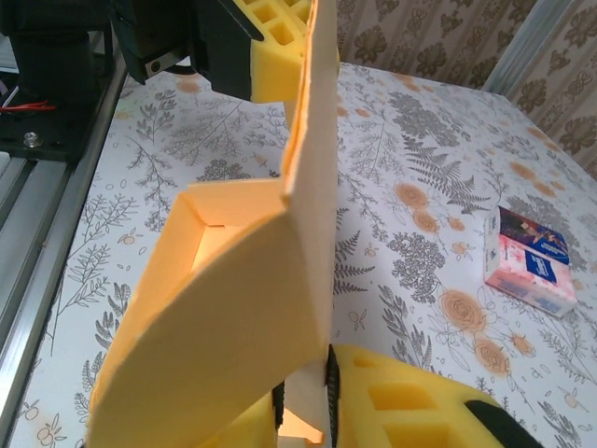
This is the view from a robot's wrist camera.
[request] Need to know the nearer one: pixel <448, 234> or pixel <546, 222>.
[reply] Pixel <448, 234>.
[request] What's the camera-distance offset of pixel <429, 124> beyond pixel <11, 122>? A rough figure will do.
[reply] Roughly 0.25m.
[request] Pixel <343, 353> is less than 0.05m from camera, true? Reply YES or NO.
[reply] NO.
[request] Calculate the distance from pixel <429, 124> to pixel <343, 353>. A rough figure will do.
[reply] Roughly 0.54m.
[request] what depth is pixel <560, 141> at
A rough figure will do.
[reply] Roughly 0.68m.
